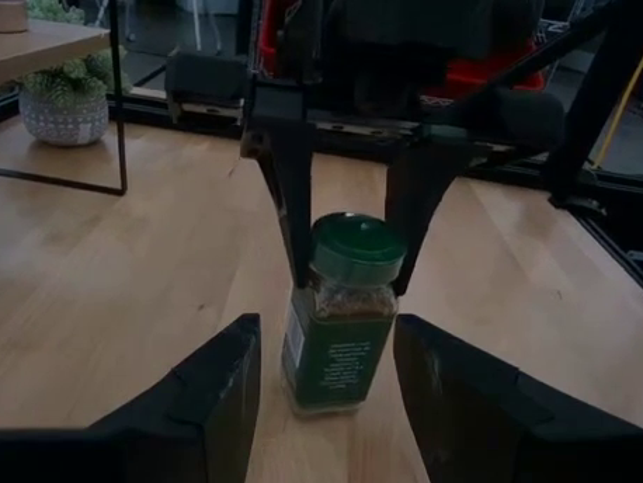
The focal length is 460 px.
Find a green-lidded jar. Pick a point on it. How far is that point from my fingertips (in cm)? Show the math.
Where the fingertips would meet: at (330, 336), depth ≈ 11.0 cm
Green-lidded jar: at (343, 313), depth ≈ 19.7 cm
Ahead = object depth - fingertip depth = 19.7 - 11.0 = 8.7 cm
Right of the fingertips ≈ 1.4 cm
Down from the fingertips ≈ 0.5 cm
Total distance = √(ahead² + right² + down²) = √(8.7² + 1.4² + 0.5²) = 8.8 cm
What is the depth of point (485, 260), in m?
0.424
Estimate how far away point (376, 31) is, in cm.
15.7
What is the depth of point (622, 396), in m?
0.296
